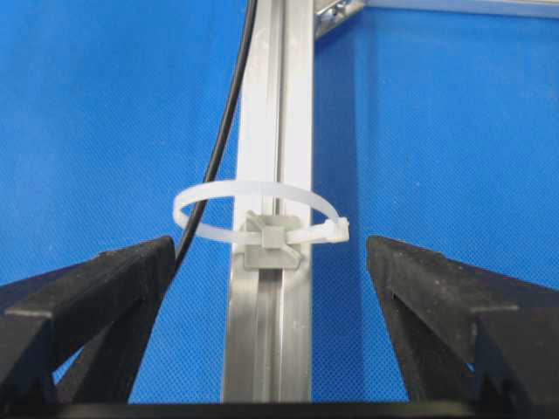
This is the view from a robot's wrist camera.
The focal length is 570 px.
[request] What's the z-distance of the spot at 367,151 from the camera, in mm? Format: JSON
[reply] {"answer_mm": 256}
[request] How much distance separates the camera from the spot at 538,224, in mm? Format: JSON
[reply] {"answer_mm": 244}
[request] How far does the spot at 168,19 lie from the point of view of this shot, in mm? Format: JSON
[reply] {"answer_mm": 286}
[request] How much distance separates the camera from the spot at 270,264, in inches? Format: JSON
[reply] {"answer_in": 7.8}
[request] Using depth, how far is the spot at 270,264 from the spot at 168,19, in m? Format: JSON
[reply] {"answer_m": 0.154}
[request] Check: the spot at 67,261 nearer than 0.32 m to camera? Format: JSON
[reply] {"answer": true}
